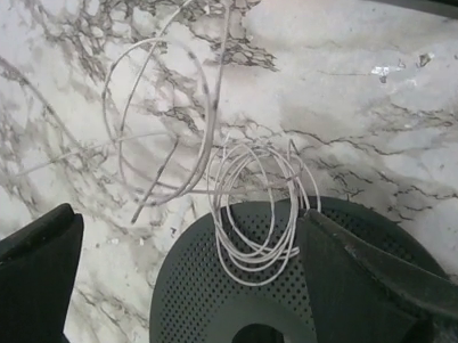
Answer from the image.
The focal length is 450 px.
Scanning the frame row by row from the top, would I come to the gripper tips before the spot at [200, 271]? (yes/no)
Yes.
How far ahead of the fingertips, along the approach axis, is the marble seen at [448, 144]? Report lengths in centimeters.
9cm or so.
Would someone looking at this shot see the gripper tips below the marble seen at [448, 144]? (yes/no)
Yes.
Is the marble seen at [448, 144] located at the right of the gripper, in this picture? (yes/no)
yes
